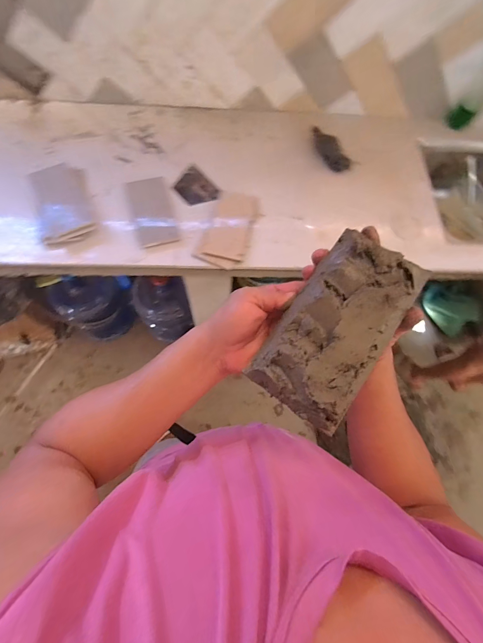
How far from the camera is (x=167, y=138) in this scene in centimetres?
90.0

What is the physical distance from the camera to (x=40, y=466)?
0.280m

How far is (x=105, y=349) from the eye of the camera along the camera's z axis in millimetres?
1523

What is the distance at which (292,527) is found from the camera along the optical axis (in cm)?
21.8

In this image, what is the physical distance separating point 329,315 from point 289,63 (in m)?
0.891

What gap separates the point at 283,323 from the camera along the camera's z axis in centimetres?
30.1

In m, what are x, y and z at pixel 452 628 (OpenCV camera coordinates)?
(0.120, 0.175, 0.174)

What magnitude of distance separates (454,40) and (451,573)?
1179 millimetres

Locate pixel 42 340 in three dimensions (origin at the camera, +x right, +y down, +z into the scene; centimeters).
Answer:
(-94.7, 9.0, 145.6)

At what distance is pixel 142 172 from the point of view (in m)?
0.826

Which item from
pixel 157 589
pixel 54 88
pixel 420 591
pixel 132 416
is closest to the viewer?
pixel 157 589

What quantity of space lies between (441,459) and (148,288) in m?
1.521

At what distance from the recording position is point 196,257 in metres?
0.752

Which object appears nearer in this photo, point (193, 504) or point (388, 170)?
point (193, 504)

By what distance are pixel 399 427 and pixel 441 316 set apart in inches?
59.51

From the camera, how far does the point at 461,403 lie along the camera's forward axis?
1.463 m

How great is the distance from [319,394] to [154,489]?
161mm

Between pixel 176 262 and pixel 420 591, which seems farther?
pixel 176 262

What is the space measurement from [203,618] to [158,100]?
1108mm

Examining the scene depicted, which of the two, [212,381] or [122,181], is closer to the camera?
[212,381]

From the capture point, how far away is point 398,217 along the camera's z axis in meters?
0.830

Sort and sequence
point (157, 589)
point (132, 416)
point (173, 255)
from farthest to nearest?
1. point (173, 255)
2. point (132, 416)
3. point (157, 589)

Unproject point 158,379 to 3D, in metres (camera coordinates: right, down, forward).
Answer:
(-0.088, 0.061, 0.324)
